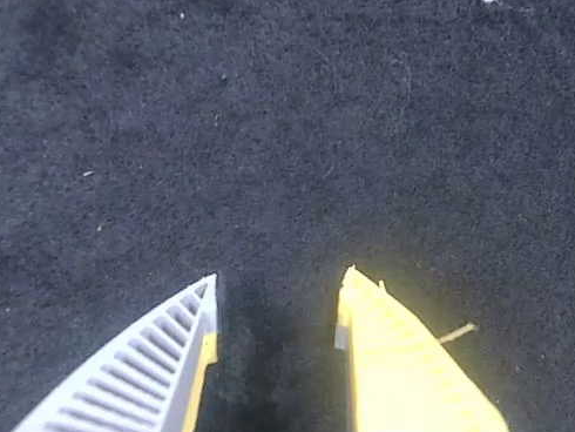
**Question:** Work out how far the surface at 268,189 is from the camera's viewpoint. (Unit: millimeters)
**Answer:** 153 mm

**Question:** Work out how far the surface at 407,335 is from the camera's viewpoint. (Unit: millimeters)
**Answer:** 109 mm

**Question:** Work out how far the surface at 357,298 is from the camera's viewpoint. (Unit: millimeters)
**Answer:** 123 mm

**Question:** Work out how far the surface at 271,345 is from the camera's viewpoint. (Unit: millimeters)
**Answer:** 152 mm

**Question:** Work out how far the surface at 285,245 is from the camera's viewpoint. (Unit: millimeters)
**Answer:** 154 mm

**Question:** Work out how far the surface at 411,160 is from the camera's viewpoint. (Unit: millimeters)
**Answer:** 164 mm

